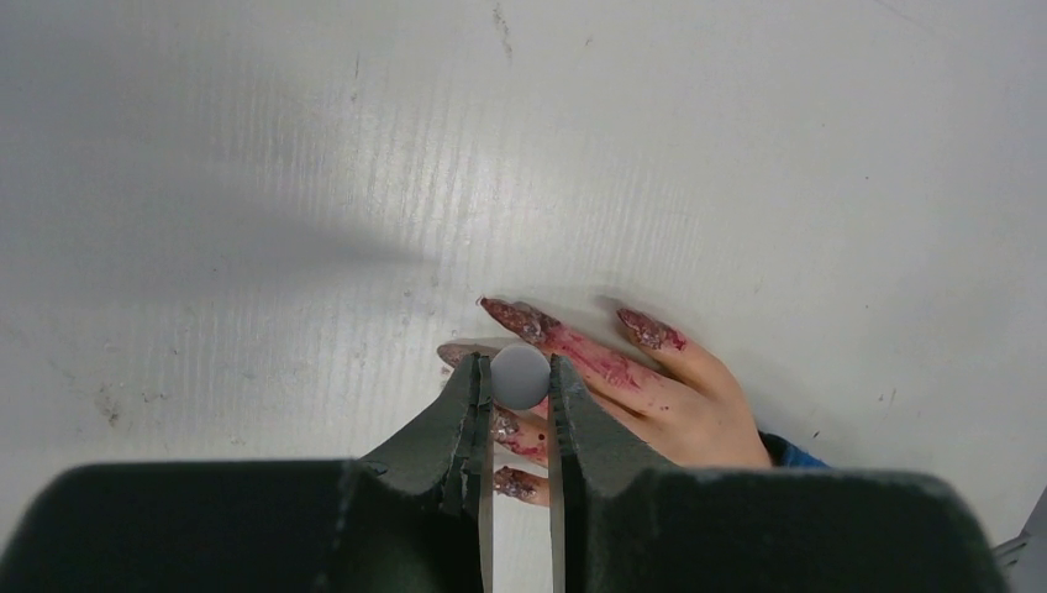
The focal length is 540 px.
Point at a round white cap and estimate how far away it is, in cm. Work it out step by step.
Pixel: (520, 377)
Edges: (520, 344), (520, 410)
Apparent size = 410 - 344 = 66 px
True size ≈ 1.6 cm
Distance from the camera = focal length * true size / apparent size = 540 * 1.6 / 66 = 13.1 cm
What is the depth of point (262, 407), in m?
0.18
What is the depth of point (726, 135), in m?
0.23
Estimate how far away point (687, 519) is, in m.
0.03
